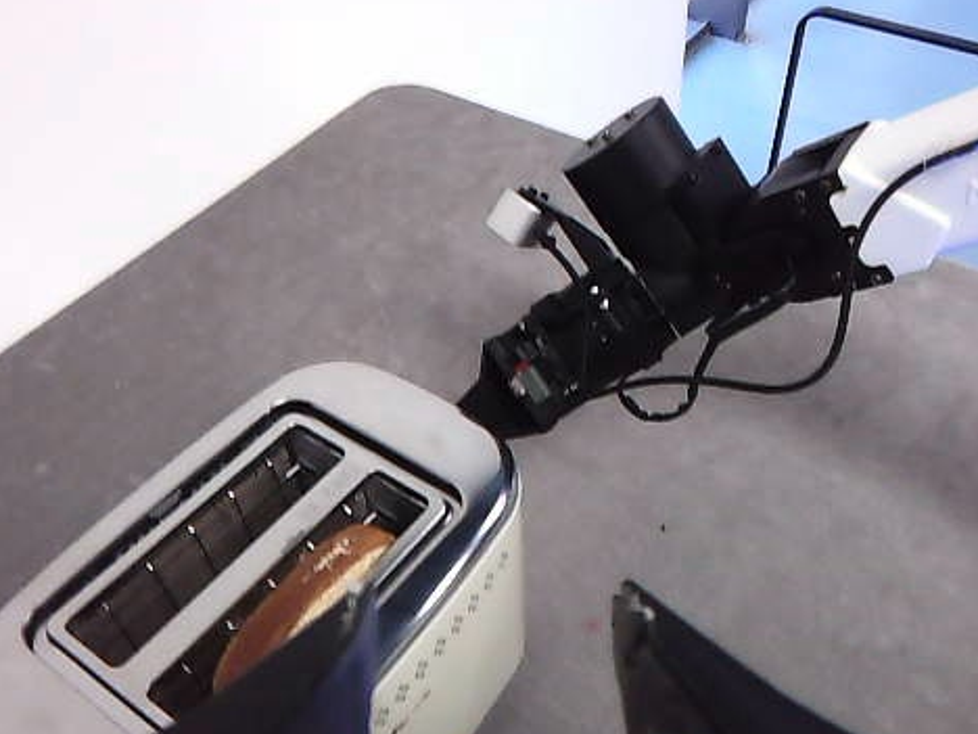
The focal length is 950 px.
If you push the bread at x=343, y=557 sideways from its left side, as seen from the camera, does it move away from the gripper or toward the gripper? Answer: Toward the gripper.
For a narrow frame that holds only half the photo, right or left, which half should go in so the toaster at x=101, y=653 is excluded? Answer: Right.
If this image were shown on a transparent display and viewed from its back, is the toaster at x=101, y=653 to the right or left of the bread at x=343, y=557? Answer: Right.
